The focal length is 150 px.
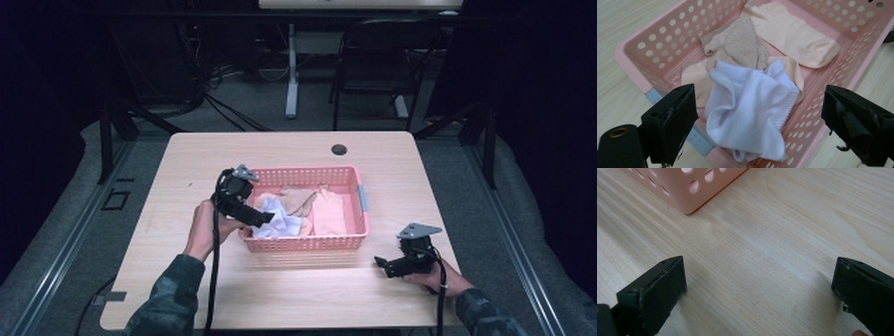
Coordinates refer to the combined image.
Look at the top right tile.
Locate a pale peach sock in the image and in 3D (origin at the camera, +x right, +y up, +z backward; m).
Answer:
[792, 34], at (0.083, 0.087, -0.265)

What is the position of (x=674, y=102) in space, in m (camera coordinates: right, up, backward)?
(-0.034, -0.009, -0.073)

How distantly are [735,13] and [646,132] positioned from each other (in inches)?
10.29

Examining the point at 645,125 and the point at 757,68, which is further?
the point at 757,68

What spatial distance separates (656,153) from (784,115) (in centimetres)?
15.2

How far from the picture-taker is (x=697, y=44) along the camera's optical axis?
0.25 metres

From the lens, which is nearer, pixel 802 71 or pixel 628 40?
pixel 628 40

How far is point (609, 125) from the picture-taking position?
0.21 metres

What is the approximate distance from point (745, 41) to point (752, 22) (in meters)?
0.05

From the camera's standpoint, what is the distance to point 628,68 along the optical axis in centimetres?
14.9

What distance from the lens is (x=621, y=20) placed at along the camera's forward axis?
0.27 m

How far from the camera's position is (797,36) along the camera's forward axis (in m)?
0.26

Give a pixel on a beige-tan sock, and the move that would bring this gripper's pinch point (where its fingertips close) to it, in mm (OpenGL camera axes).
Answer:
(740, 43), offset (-16, 68, -114)

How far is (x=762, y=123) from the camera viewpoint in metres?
0.16

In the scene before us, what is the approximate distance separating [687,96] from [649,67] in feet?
0.50

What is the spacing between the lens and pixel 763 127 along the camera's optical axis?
0.16 meters

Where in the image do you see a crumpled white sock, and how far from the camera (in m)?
(751, 108), 0.148 m

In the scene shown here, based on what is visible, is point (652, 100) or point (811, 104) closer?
point (652, 100)

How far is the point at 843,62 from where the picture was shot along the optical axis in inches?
8.69

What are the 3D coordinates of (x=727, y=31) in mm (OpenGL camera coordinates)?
(-28, 84, -241)
